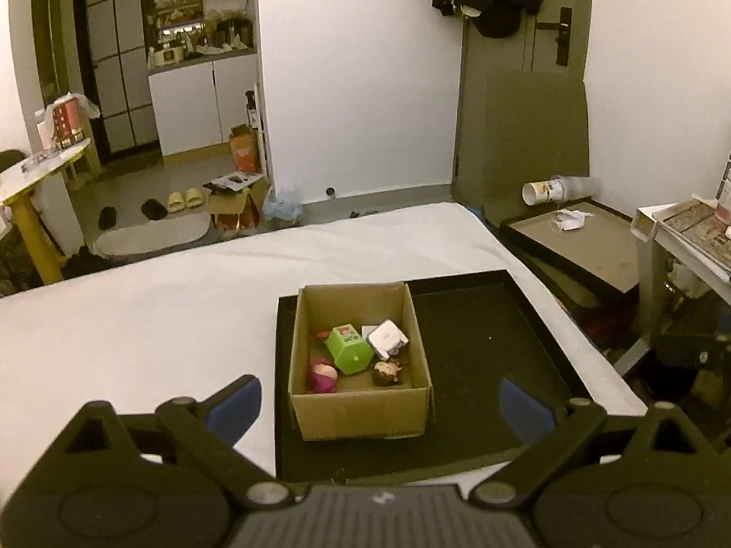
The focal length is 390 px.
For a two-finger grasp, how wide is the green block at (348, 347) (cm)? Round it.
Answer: 7 centimetres
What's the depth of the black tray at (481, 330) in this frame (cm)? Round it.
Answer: 58 centimetres
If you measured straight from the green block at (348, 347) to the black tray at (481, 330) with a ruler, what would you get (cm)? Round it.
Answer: 21 centimetres
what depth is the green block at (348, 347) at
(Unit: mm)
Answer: 491 millimetres
